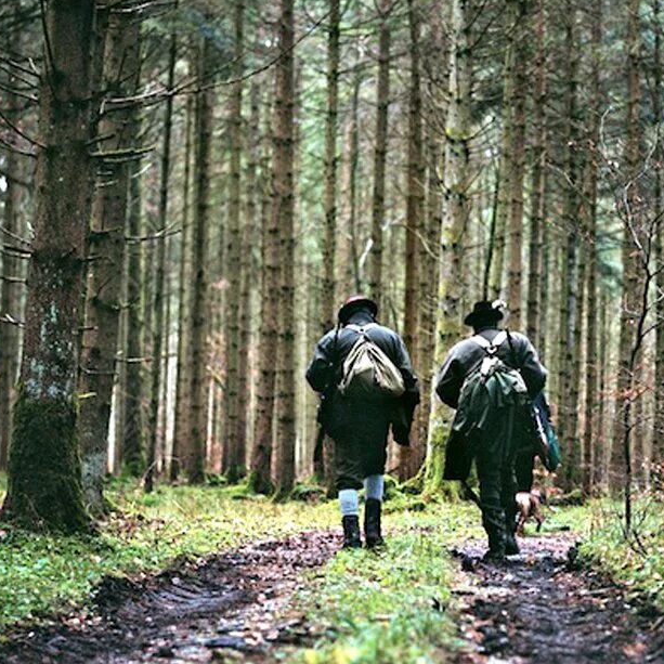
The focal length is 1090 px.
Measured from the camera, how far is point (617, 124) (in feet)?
83.5

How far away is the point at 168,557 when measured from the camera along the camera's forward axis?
10.6 meters

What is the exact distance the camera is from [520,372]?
437 inches

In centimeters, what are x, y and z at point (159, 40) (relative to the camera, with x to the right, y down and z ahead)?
(-350, -597, 2295)

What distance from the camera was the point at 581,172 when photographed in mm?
25669

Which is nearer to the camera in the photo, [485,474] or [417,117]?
[485,474]

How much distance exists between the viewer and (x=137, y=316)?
81.9 ft

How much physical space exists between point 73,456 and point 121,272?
5.03 m

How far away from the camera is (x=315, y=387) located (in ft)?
36.3

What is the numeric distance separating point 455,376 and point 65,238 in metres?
4.08

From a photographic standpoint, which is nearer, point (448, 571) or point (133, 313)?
point (448, 571)

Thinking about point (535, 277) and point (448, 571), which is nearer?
point (448, 571)

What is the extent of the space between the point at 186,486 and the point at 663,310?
980 cm

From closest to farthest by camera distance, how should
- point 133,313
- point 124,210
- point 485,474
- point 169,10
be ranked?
point 485,474 < point 124,210 < point 169,10 < point 133,313

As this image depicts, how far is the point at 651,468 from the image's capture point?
11.5 metres

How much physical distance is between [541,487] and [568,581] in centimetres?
1334

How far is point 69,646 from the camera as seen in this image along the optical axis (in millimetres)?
7080

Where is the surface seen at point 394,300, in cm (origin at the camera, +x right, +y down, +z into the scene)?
(212, -105, 3664)

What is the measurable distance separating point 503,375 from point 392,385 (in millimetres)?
1111

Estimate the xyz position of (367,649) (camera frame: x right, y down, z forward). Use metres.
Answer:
(0.16, 1.41, 4.83)

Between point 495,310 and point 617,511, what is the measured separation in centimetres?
268

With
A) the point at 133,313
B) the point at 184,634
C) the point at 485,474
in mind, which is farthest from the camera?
the point at 133,313

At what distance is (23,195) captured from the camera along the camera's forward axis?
3015 centimetres
